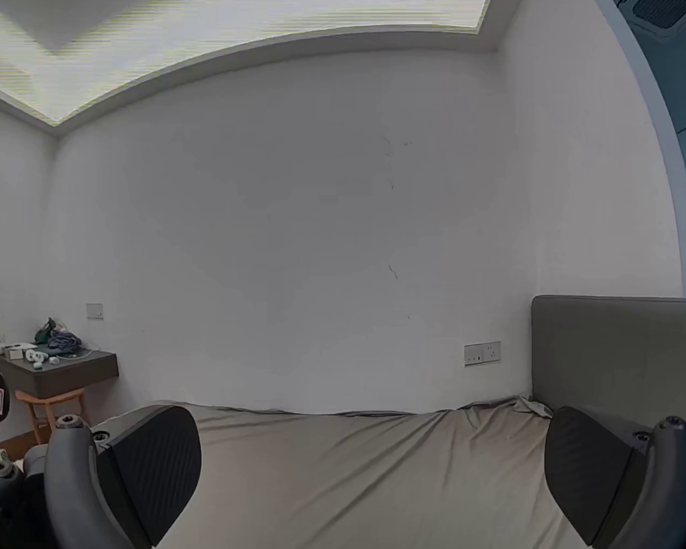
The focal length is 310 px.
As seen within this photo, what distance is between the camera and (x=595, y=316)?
2.465ft

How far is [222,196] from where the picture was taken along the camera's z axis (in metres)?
1.458

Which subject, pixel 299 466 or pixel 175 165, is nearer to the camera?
pixel 299 466

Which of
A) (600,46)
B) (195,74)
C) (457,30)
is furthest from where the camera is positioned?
(195,74)

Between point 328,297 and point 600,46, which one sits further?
point 328,297

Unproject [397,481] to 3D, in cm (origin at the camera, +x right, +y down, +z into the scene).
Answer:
(14.8, 62.0, 78.2)

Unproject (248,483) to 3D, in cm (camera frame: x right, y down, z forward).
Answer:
(-30.4, 64.0, 78.8)

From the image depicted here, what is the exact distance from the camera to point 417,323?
132.4 centimetres

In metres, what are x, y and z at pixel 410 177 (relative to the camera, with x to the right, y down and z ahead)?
(0.308, -0.449, 1.353)

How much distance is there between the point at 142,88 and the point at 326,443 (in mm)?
2207

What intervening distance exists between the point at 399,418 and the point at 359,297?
57.2cm

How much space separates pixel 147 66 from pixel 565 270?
2472 mm

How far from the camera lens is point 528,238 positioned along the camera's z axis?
1.274m

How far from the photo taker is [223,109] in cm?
148.7

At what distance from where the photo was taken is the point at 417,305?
4.353 ft

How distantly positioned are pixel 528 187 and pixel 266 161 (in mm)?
1291

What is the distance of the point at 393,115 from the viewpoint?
1.375m

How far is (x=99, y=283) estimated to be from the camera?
153.8cm

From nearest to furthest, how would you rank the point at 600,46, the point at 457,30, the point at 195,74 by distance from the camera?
1. the point at 600,46
2. the point at 457,30
3. the point at 195,74

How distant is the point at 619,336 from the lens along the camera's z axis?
62.6cm

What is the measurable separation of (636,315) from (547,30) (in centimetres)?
113.5

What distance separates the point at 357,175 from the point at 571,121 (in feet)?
3.113

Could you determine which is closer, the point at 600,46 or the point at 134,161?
the point at 600,46
